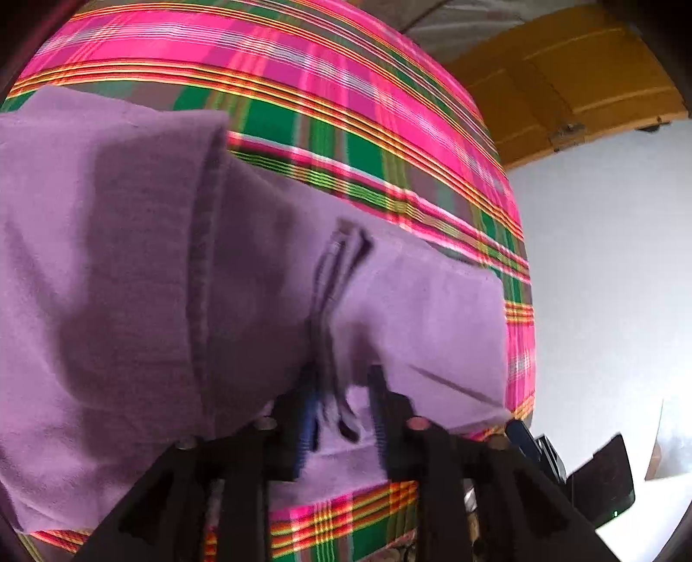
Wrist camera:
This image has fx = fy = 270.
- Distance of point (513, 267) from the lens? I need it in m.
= 0.317
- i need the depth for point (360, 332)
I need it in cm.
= 13.8
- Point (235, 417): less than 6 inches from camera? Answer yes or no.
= yes
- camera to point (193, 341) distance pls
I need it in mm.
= 95
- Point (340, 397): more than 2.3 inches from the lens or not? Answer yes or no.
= yes
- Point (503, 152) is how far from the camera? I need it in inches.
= 32.8
